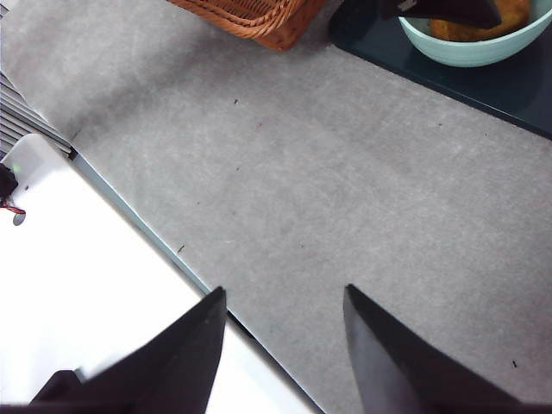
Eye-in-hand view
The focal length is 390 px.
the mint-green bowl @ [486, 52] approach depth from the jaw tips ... 186 mm
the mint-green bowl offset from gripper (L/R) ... 140 mm to the right
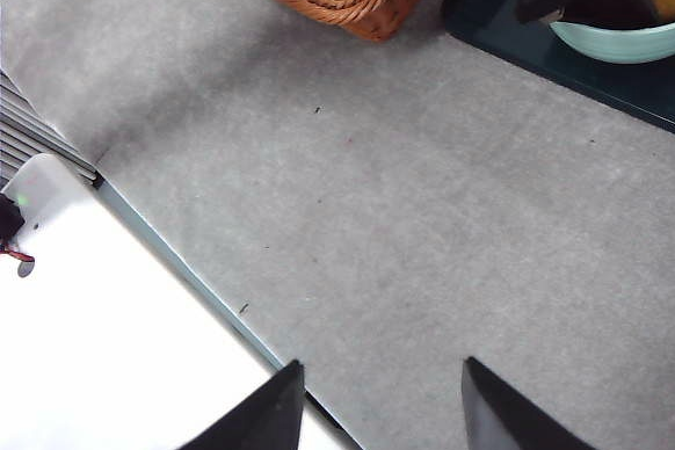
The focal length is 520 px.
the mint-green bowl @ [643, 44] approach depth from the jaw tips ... 187 mm
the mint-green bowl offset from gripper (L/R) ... 135 mm to the right
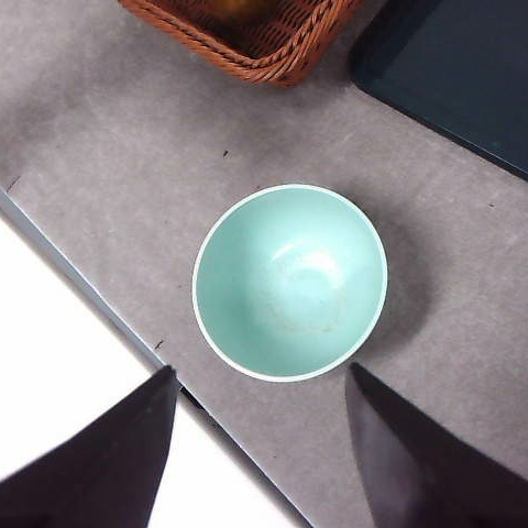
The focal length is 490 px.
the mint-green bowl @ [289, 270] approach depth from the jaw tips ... 223 mm
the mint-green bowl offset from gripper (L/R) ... 22 mm to the right
